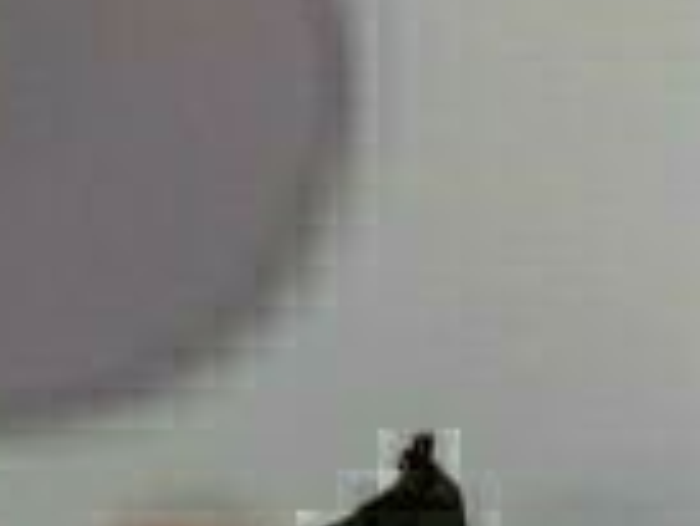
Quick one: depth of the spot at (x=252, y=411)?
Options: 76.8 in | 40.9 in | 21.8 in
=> 21.8 in
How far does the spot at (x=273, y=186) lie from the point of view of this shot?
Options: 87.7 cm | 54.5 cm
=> 54.5 cm
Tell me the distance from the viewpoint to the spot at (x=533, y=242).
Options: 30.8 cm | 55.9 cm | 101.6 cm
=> 55.9 cm
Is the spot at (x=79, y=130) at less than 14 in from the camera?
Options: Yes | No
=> No
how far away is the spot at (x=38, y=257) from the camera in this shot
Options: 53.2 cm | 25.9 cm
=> 53.2 cm
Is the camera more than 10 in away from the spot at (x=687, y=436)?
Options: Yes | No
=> Yes
